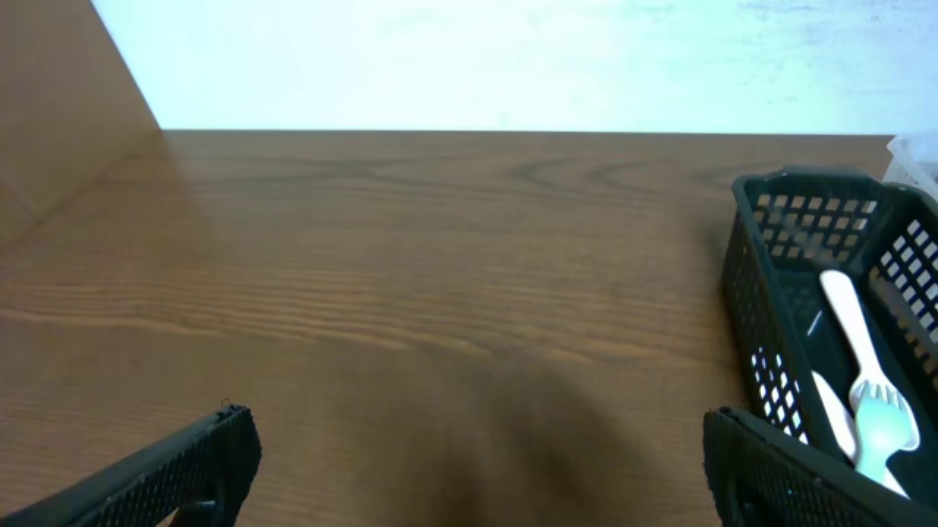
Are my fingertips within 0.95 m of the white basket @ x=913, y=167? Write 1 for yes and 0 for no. 1
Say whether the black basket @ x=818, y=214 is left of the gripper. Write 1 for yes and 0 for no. 0
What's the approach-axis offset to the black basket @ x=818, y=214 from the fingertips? 27.2 cm.
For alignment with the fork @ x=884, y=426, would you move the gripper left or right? Right.
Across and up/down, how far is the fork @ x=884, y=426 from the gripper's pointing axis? Right by 24.1 cm and down by 13.5 cm.
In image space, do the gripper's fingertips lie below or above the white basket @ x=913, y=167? Below.
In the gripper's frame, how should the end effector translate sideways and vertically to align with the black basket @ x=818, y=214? Right by 26.5 cm and down by 5.3 cm.
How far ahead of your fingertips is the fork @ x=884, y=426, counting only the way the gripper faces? 13.6 cm.
